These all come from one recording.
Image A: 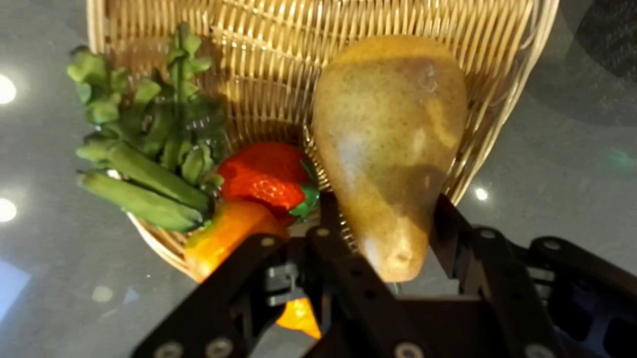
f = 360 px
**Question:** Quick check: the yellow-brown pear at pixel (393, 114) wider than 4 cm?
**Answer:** Yes

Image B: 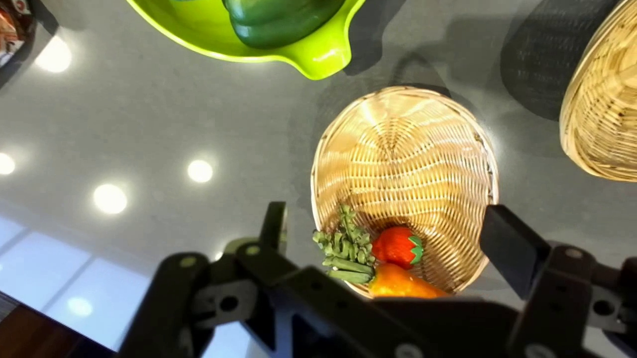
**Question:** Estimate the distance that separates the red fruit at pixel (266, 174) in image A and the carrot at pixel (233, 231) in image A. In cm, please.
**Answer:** About 3.4 cm, straight-line.

